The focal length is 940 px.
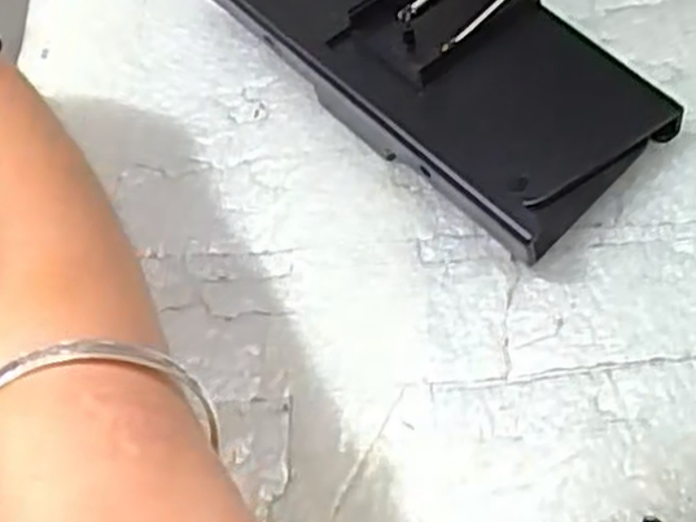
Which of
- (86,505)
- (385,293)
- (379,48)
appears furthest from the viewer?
(379,48)

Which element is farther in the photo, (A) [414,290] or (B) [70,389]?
(A) [414,290]

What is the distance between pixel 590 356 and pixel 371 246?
78mm

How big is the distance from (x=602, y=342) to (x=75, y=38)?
225 millimetres

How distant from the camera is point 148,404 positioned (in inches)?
7.64

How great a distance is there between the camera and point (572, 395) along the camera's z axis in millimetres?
271

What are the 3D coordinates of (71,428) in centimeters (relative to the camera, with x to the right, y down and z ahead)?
(-5.2, 3.1, 18.1)

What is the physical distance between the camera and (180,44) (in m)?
0.35

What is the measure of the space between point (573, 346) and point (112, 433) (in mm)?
148

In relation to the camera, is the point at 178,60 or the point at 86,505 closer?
the point at 86,505

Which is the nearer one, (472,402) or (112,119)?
(472,402)

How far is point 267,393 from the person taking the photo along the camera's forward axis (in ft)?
0.92

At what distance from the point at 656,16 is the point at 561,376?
160mm

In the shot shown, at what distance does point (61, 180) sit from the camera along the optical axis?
23.2 cm

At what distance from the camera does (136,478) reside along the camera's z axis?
178mm

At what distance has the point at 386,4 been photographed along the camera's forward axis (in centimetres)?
33.0

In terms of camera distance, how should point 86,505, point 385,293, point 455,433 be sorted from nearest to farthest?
point 86,505 < point 455,433 < point 385,293

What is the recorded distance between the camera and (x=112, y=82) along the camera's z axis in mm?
345

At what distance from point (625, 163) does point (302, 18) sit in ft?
0.42

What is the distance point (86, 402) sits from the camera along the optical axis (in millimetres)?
186

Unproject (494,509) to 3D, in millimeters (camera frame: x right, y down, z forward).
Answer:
(40, 68, 256)

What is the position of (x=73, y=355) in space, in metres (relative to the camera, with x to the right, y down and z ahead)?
(-0.056, 0.019, 0.195)

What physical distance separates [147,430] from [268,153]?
156mm
